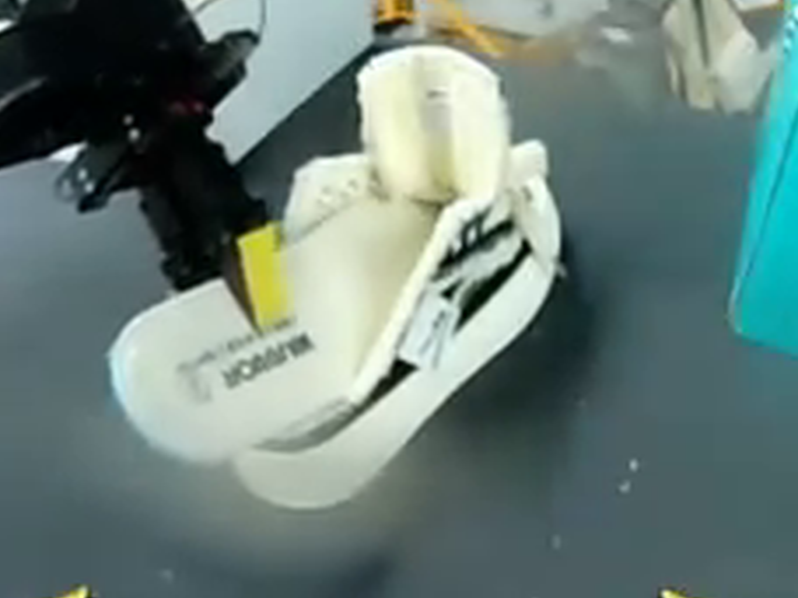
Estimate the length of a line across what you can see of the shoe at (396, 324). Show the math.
Physical size: about 11.7 cm
Opposite edges: (282, 220), (460, 383)
Size in the image = sqrt((460 - 282)^2 + (383 - 220)^2) = 241 px
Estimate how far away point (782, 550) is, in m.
0.300
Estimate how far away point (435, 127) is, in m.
0.372
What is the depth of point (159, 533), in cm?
33.1
